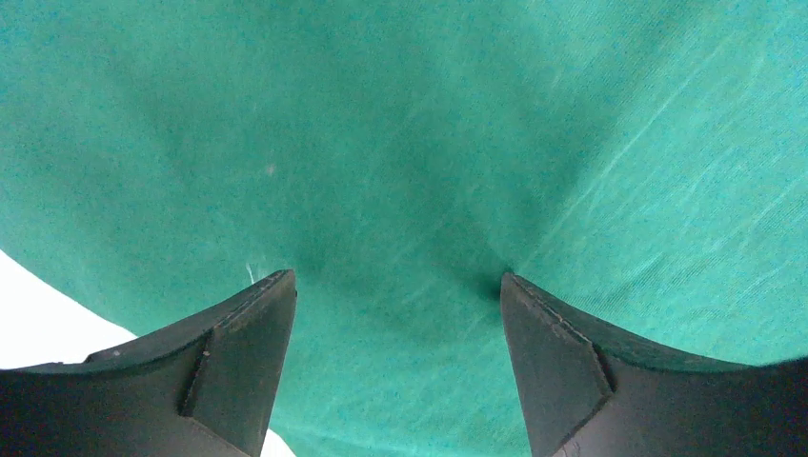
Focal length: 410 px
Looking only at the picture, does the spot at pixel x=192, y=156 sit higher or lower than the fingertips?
higher

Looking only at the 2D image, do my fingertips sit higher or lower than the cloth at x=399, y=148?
lower

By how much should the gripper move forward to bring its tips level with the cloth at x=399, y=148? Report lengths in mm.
17 millimetres

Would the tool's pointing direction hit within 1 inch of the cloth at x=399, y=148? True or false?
false

